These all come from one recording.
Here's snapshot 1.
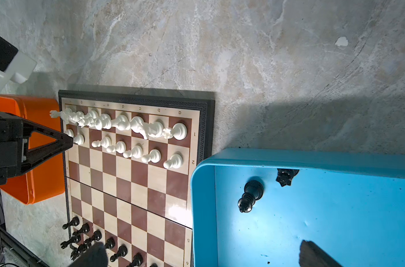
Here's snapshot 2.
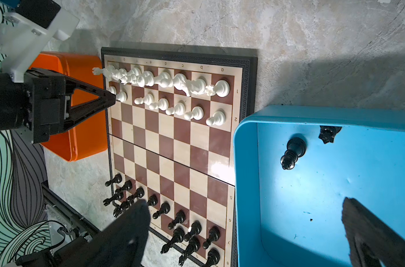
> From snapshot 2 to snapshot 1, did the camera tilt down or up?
up
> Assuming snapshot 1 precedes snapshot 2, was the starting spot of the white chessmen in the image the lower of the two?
yes
